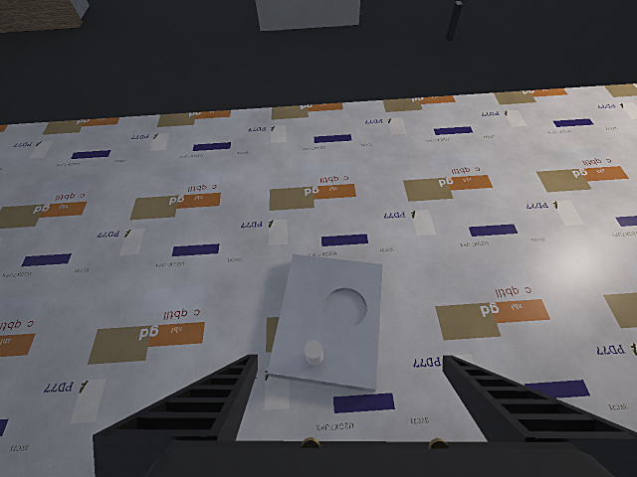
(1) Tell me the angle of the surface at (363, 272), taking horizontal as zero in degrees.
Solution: 0°
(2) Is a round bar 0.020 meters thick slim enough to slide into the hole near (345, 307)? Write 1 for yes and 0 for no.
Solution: 1
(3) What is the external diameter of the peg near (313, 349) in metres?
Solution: 0.014 meters
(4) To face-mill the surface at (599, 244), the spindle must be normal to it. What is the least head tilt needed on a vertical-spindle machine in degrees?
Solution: 0°
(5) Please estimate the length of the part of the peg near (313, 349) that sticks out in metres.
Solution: 0.021 meters
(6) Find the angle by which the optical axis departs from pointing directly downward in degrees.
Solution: 33°
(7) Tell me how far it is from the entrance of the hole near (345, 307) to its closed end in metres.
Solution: 0.005 meters
